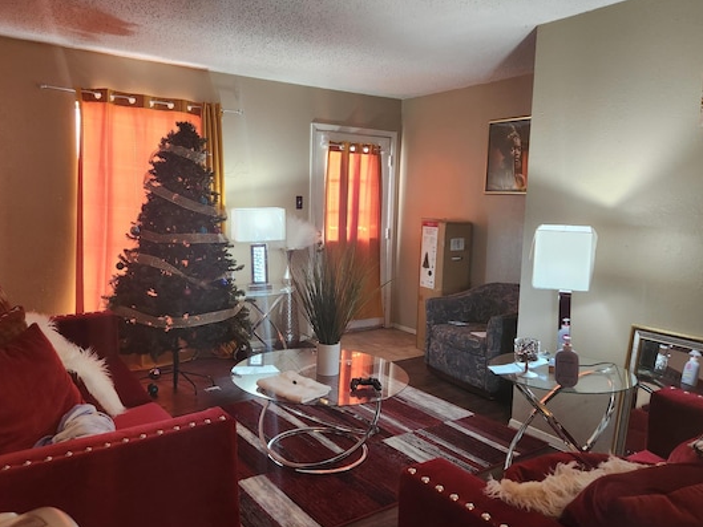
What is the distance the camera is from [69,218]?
4095mm

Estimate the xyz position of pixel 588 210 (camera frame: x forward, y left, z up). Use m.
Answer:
(2.92, -1.34, 0.30)

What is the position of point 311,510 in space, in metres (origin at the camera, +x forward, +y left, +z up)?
(2.44, 0.18, -1.14)

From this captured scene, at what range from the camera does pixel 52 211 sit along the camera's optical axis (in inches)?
158

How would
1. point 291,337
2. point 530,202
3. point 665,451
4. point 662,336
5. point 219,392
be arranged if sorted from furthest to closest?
point 291,337 → point 219,392 → point 530,202 → point 662,336 → point 665,451

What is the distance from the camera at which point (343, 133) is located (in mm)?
5431

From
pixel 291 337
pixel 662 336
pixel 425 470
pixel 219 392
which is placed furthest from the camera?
pixel 291 337

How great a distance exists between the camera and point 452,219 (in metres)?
5.24

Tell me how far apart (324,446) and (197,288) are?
1578 mm

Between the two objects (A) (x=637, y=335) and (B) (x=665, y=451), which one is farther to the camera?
(A) (x=637, y=335)

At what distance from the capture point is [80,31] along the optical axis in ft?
11.6

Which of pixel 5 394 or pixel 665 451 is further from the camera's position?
pixel 665 451

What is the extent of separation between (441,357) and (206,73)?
10.5ft

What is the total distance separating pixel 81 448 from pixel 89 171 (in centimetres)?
313

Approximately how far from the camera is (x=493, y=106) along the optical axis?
4.71 metres

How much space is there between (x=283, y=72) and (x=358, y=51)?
40.7 inches

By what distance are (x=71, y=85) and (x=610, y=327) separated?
163 inches

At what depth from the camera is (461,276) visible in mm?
5005

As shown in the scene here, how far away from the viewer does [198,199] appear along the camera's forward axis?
3.90 m

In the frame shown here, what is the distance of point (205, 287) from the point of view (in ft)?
12.8

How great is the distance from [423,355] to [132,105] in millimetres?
3393

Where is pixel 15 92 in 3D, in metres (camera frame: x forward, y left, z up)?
(3.77, 2.47, 1.26)

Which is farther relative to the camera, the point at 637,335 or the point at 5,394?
the point at 637,335
